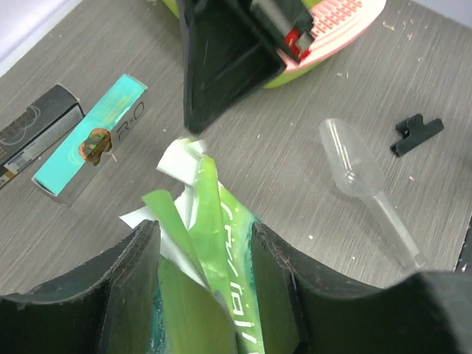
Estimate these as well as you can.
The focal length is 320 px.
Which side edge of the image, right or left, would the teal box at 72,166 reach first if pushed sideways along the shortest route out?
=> left
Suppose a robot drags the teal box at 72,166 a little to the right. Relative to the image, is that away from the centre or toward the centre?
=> toward the centre
